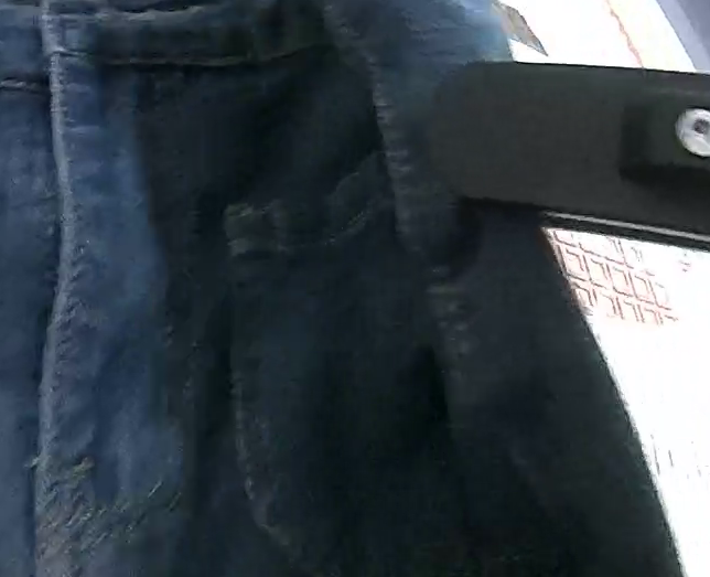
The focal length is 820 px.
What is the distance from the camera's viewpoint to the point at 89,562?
0.15 metres

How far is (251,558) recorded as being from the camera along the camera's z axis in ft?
0.56

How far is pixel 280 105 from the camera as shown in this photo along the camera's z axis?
217 mm

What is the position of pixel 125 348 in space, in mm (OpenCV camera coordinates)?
(-52, 13, 183)

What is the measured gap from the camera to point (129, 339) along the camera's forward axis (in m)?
0.18

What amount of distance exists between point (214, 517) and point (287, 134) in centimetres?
10.0

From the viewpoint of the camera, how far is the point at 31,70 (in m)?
0.21

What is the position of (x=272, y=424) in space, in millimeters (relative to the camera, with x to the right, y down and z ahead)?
(-19, 31, 186)

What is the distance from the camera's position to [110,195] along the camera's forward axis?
201mm

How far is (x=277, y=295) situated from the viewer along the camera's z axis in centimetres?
19.9

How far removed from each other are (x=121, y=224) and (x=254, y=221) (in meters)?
0.03

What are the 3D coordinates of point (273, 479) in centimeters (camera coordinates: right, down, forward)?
(-1.8, 4.3, 18.2)

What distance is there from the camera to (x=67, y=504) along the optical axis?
0.16 meters

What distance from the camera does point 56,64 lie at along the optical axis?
0.699 feet
